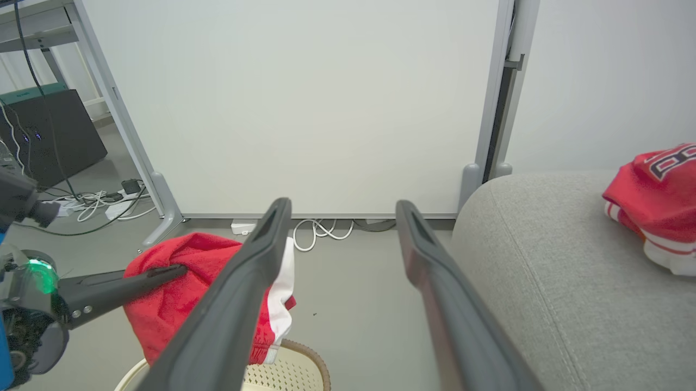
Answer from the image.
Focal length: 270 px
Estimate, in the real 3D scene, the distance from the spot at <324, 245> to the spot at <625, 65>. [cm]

approximately 84.8 cm

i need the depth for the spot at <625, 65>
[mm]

approximately 522 mm

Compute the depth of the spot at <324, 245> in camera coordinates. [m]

approximately 0.830 m

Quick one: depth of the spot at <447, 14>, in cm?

approximately 53.1 cm

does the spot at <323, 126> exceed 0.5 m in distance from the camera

yes

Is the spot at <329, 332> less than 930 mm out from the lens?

yes

